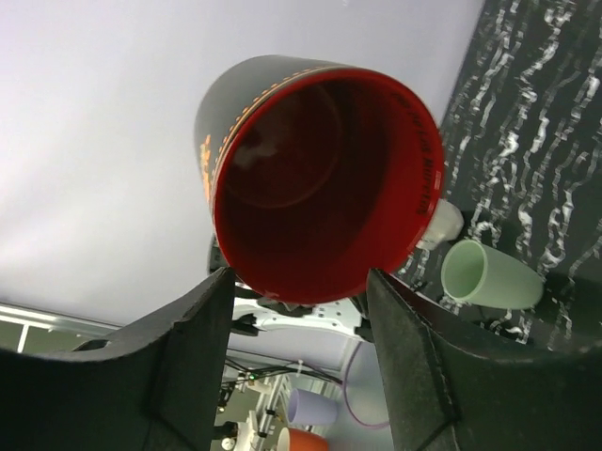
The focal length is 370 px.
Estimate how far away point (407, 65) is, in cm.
84.3
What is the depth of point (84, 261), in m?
0.759
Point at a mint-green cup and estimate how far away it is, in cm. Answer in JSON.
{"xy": [489, 277], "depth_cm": 42.4}
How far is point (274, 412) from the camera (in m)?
1.320
